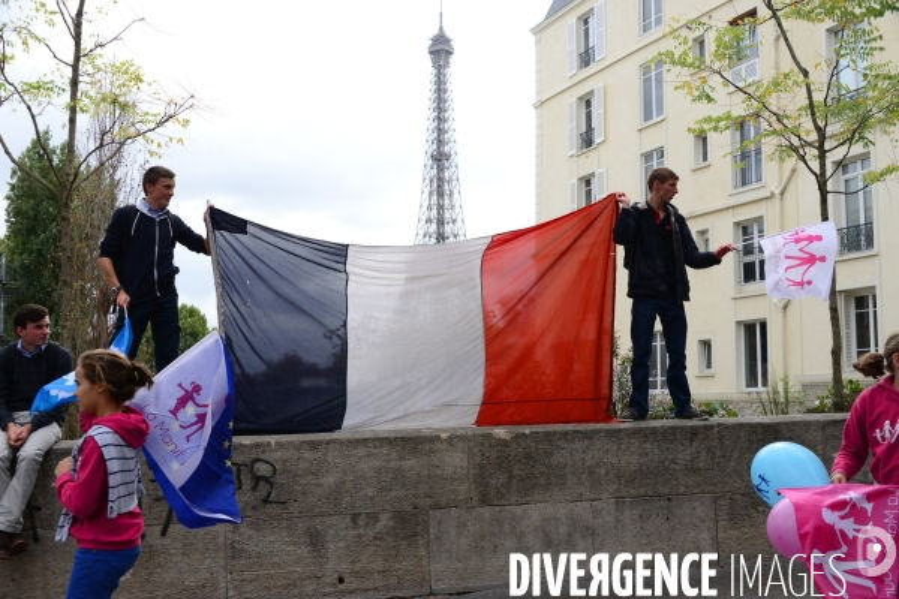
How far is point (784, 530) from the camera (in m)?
5.17
